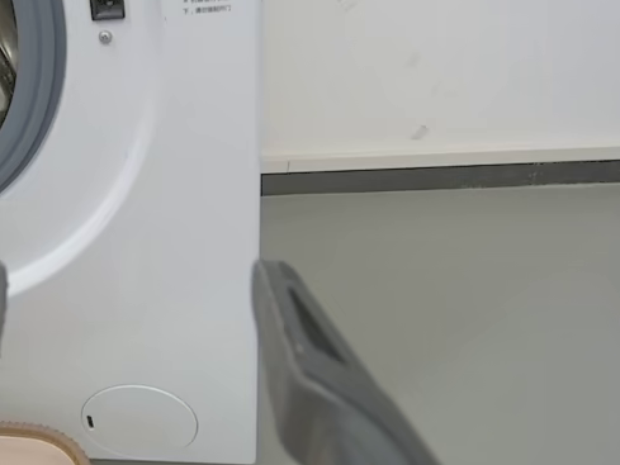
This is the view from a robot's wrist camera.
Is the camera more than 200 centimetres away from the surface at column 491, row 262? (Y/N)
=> N
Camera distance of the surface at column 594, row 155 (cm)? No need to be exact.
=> The camera is 117 centimetres from the surface at column 594, row 155.
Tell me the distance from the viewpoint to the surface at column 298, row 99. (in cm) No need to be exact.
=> I'd say 106 centimetres.
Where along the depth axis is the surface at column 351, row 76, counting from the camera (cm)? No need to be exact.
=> Roughly 105 centimetres from the viewpoint.
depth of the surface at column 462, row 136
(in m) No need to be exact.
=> Estimated at 1.14 metres.
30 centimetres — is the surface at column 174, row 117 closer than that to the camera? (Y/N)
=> N
